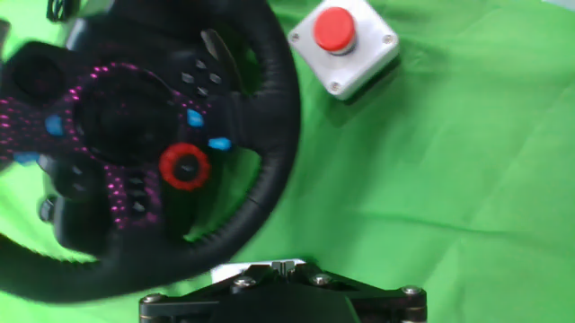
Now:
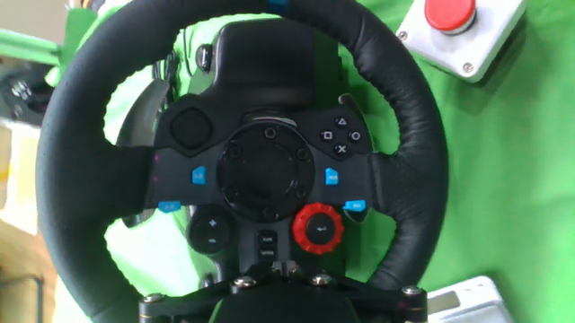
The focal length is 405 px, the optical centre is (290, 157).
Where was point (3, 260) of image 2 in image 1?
out of view
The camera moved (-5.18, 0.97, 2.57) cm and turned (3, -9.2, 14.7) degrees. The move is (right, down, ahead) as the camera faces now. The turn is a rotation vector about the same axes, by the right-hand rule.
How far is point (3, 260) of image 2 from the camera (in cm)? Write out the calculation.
In image 1: out of view, so can't triangulate
Depth by eye: about 197.3 cm
